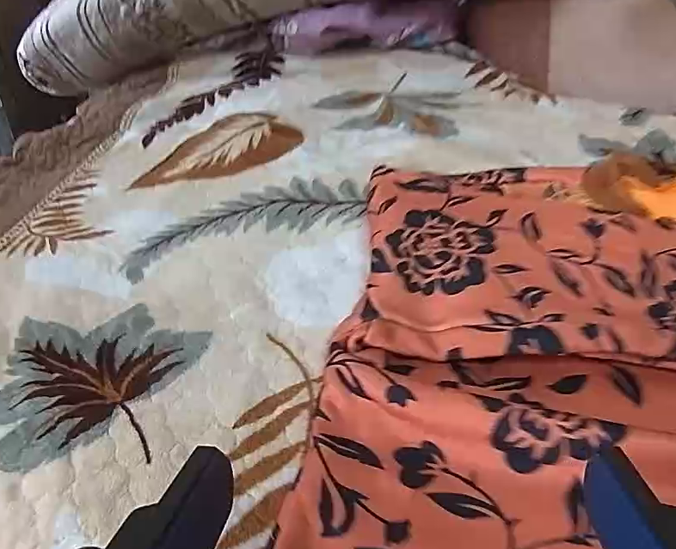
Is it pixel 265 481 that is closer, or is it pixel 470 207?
pixel 265 481

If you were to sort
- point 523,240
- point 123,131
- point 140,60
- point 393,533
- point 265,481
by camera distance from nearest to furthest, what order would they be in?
point 393,533
point 265,481
point 523,240
point 123,131
point 140,60

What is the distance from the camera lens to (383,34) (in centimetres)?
57.0

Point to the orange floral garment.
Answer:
[623, 436]

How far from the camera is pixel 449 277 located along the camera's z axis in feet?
1.029

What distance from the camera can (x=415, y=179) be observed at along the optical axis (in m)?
0.400

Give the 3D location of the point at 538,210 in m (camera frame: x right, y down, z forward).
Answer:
(0.146, -0.049, 0.367)

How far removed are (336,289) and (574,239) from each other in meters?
0.167

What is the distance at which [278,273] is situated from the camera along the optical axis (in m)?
0.350

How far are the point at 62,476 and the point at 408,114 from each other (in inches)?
17.53

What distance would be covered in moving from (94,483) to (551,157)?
1.476ft

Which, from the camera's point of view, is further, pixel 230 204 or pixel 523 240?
pixel 230 204

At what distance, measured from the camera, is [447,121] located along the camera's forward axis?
51.1 cm

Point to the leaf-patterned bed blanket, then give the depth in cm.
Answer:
(64, 324), 32.3 cm

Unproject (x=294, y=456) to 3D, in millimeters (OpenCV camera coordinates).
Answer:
(-22, 87, 243)

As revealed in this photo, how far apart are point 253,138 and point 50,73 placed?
0.378 m

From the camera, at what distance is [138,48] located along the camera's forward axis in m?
0.597

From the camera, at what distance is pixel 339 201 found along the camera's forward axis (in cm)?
41.0

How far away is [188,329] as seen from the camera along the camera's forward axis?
31.3 cm
